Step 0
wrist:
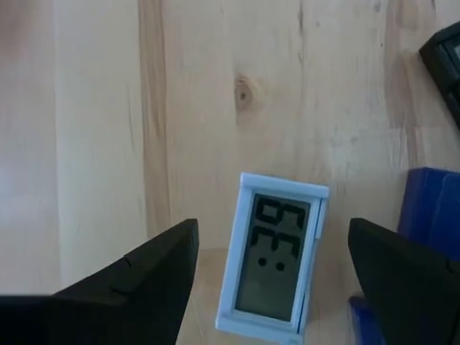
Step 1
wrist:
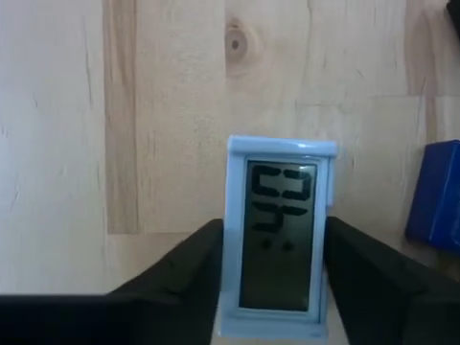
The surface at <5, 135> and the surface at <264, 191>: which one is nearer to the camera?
surface at <264, 191>
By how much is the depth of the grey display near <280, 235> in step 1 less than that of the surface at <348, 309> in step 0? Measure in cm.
2.9
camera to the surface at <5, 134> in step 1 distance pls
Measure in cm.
11.4
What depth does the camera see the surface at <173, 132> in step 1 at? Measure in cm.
11.0
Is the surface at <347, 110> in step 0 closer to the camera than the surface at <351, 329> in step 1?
no
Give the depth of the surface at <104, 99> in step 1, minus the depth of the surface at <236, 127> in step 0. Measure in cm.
-2.4
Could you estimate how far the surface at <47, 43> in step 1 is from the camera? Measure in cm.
11.3
